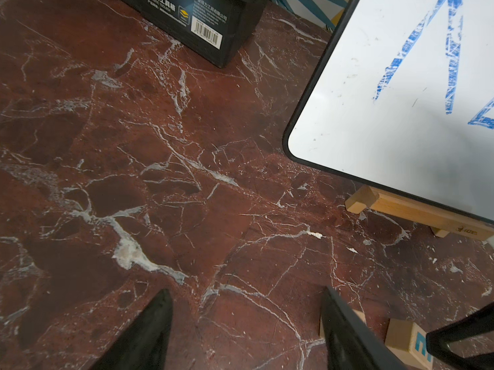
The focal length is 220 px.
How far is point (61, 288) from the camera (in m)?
0.17
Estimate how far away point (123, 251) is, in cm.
19.6
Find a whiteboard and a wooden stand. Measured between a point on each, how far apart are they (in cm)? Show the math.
Whiteboard: at (431, 109), depth: about 20.6 cm
Wooden stand: at (375, 199), depth: about 24.4 cm
Offset in the image plane: about 8.7 cm
Depth offset = 24.4 - 20.6 = 3.8 cm
Straight-line distance = sqrt(offset in the image plane^2 + depth offset^2) = sqrt(8.7^2 + 3.8^2) = 9.5 cm
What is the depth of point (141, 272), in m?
0.19
